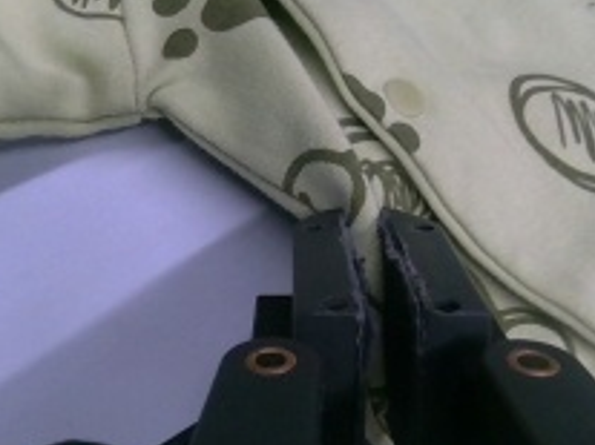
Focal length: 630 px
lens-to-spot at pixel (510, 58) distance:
0.153 m
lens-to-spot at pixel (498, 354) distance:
0.070 m
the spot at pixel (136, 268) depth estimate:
0.113 m
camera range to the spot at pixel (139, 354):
0.107 m
